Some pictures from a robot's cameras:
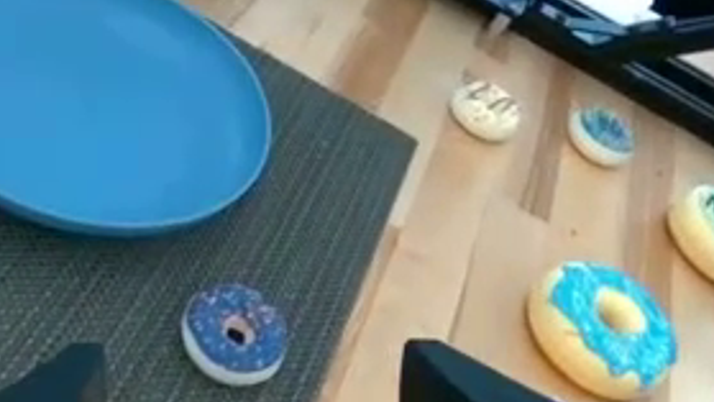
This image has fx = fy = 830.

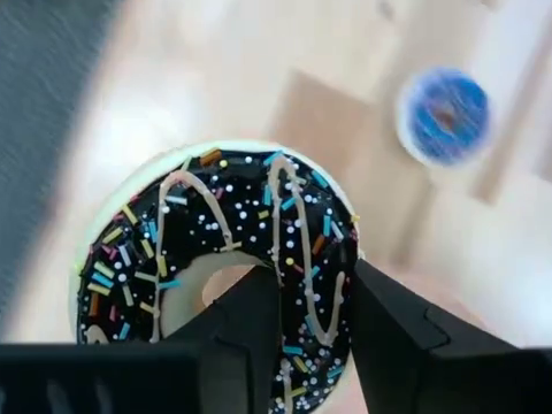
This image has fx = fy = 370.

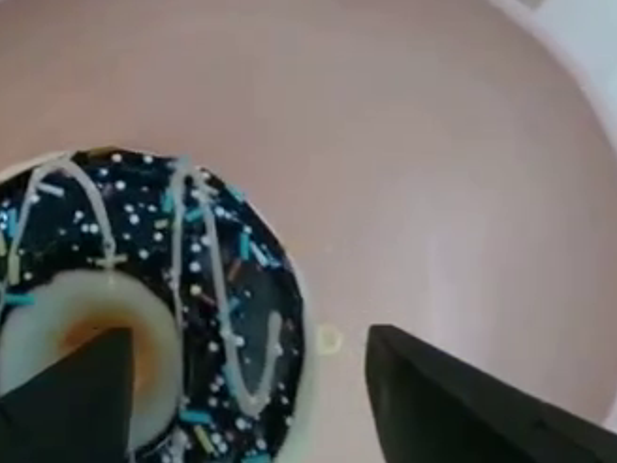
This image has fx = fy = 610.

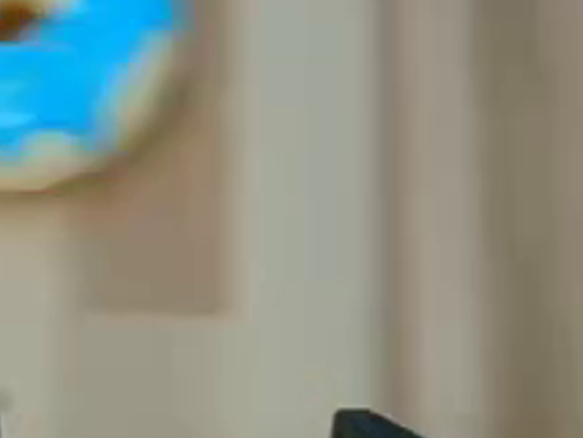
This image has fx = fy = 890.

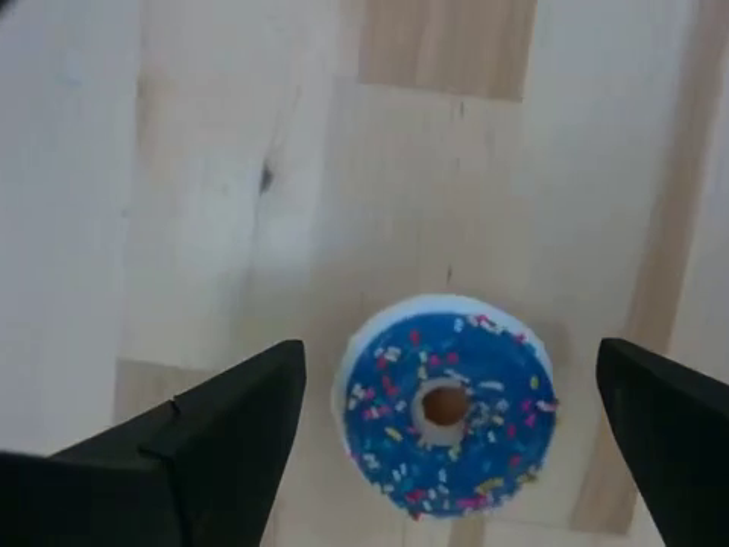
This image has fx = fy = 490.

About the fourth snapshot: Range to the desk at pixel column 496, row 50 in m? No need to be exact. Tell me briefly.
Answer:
Roughly 0.25 m.
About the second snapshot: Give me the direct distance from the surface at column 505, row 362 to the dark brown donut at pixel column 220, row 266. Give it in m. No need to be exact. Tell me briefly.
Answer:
Around 0.07 m.
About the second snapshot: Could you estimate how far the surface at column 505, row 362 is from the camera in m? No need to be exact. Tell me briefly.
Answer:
0.04 m from the camera.
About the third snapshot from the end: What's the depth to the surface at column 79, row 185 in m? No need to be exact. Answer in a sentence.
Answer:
The camera is 0.10 m from the surface at column 79, row 185.
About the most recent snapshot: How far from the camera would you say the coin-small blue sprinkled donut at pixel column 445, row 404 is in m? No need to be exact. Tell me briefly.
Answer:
0.10 m or so.
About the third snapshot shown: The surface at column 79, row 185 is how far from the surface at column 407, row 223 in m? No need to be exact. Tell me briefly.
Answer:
0.09 m
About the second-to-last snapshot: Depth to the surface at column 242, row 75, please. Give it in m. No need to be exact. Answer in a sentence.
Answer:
That's 0.24 m.
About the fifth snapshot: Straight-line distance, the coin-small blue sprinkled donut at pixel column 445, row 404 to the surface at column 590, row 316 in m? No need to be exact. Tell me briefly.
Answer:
About 0.04 m.
